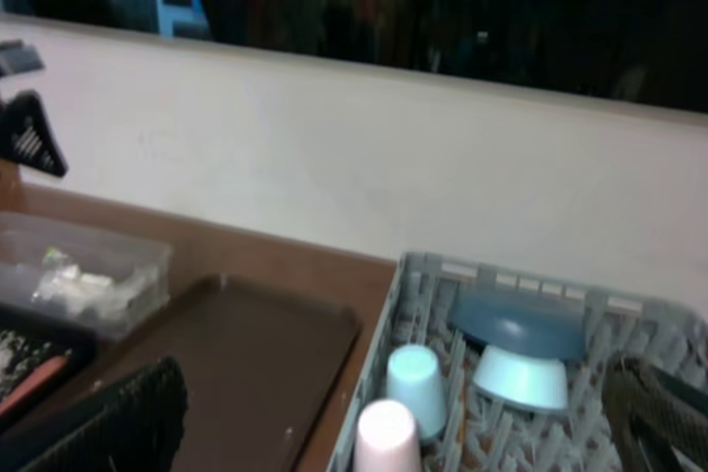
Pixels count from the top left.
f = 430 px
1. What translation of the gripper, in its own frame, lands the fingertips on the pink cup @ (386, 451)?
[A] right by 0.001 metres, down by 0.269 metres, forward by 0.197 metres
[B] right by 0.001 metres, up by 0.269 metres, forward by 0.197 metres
A
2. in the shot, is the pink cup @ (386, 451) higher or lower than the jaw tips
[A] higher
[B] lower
B
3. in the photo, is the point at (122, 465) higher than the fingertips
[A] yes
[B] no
B
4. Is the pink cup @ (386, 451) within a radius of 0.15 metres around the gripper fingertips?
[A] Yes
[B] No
B
